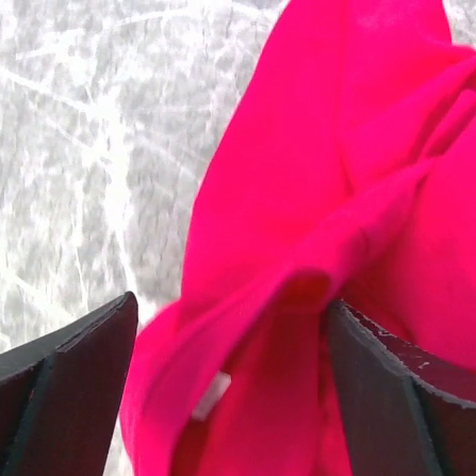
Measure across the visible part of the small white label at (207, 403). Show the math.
Real size ~ 2.3 cm
Endpoints: (197, 420), (226, 374)
Size in pixels = sqrt((226 - 197)**2 + (420 - 374)**2) = 54 px
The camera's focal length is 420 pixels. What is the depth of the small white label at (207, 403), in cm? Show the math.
Distance = focal length * real size / size in pixels = 420 * 2.3 / 54 = 17.9 cm
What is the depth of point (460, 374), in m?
0.083
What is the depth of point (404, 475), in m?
0.078
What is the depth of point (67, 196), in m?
0.263
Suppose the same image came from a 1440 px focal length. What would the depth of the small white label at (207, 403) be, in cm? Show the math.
Distance = focal length * real size / size in pixels = 1440 * 2.3 / 54 = 61.3 cm
